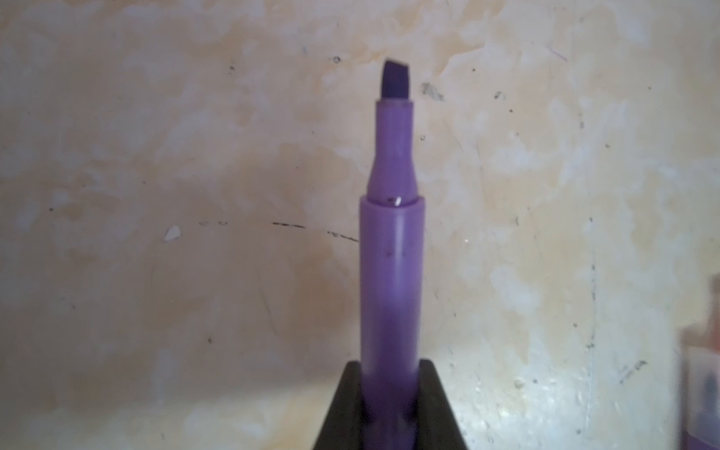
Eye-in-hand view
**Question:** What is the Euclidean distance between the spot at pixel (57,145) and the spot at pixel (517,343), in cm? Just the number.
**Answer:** 21.2

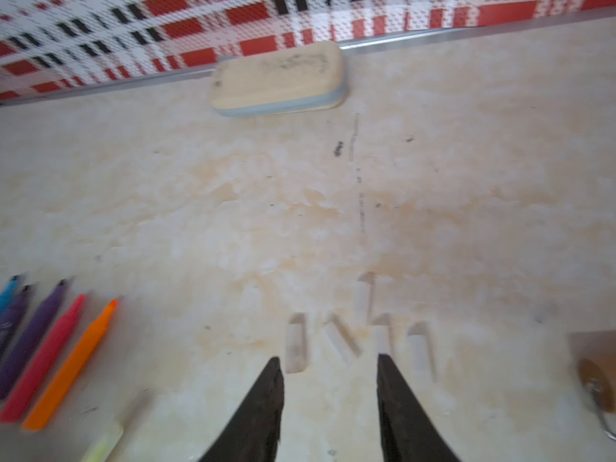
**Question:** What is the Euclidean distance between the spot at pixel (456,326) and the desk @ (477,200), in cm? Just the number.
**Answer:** 11.0

